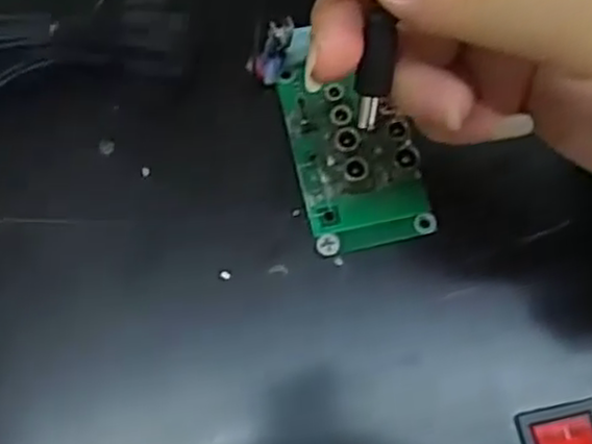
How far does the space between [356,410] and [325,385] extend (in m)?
0.020

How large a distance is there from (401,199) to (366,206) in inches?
0.47

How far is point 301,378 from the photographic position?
0.397m

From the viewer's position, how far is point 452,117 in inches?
7.20

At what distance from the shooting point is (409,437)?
15.37 inches

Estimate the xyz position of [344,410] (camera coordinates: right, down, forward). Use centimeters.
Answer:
(2.5, 9.6, 40.0)

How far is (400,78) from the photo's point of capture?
19.0 centimetres

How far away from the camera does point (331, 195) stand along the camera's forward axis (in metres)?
0.258

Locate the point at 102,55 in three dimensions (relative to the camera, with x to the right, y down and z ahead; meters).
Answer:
(-0.065, -0.056, 0.259)

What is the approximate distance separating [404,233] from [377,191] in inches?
0.66

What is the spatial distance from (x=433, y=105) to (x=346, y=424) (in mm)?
252

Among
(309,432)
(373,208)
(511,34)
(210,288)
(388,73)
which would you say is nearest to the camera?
(511,34)

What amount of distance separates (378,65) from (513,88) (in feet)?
0.156

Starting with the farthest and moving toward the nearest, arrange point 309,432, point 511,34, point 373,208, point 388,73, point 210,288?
point 309,432
point 210,288
point 373,208
point 388,73
point 511,34

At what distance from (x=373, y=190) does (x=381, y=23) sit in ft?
0.277

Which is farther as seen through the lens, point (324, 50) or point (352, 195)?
point (352, 195)

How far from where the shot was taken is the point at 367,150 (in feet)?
0.867

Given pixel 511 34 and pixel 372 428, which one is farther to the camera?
pixel 372 428

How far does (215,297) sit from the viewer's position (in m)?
0.370

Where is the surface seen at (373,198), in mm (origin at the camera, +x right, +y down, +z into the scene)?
(26, -8, 258)

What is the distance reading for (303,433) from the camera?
0.408 m

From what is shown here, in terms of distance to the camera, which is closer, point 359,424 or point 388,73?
point 388,73

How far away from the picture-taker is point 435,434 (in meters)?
0.381
